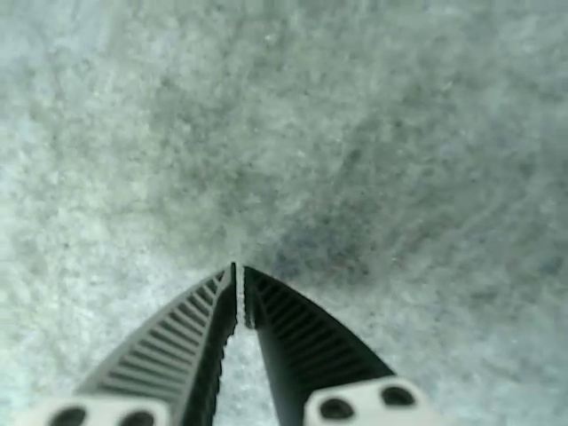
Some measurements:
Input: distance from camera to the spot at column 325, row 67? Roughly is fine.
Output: approx. 0.11 m
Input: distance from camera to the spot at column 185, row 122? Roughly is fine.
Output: approx. 0.12 m
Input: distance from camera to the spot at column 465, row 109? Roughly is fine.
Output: approx. 0.10 m
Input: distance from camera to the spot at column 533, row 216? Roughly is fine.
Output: approx. 0.10 m
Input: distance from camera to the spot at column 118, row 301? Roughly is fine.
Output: approx. 0.14 m
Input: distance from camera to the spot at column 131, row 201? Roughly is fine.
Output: approx. 0.13 m
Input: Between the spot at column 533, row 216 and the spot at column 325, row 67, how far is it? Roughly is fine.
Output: approx. 0.07 m
